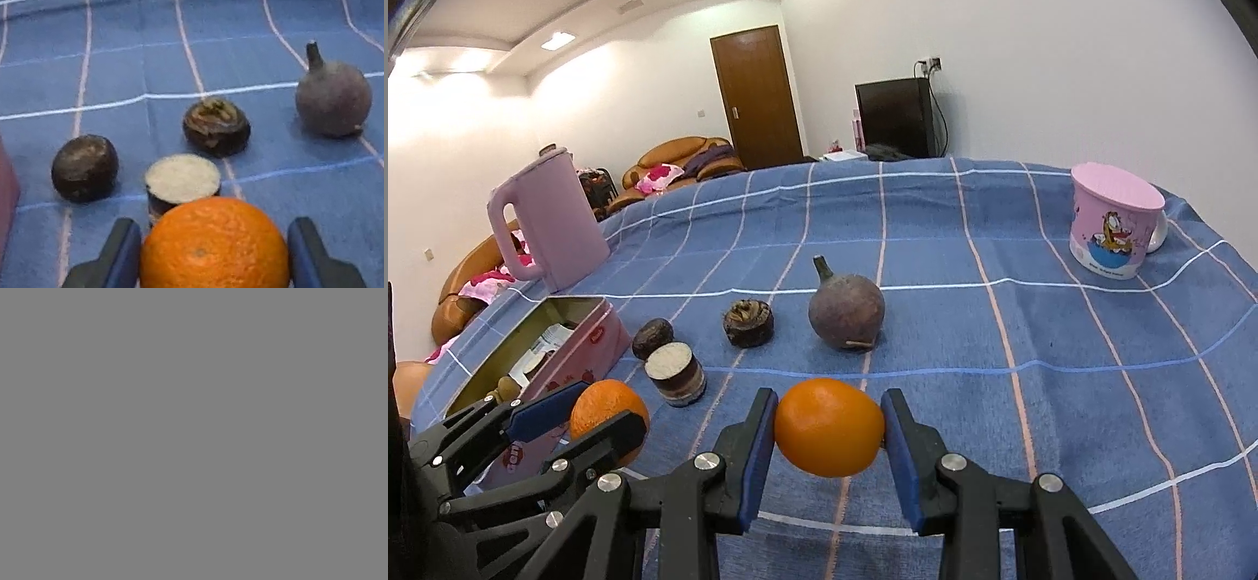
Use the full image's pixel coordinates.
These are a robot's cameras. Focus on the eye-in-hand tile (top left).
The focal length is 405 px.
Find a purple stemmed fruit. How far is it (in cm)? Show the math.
Location: (332, 98)
Edges: (324, 138), (342, 62)
Apparent span = √((342 - 324)² + (138 - 62)²) = 78 px
True span ≈ 4.7 cm
Distance = focal length · true span / apparent span = 405 · 4.7 / 78 = 24.4 cm
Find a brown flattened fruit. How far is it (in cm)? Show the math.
Location: (216, 127)
Edges: (187, 142), (245, 113)
Apparent span = √((245 - 187)² + (142 - 113)²) = 65 px
True span ≈ 3.7 cm
Distance = focal length · true span / apparent span = 405 · 3.7 / 65 = 23.1 cm
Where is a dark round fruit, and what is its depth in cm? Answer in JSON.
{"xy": [85, 168], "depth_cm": 19.5}
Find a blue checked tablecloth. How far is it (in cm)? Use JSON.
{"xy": [225, 18], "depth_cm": 39.0}
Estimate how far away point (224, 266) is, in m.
0.10
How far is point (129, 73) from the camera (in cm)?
31.6
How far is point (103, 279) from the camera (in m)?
0.09
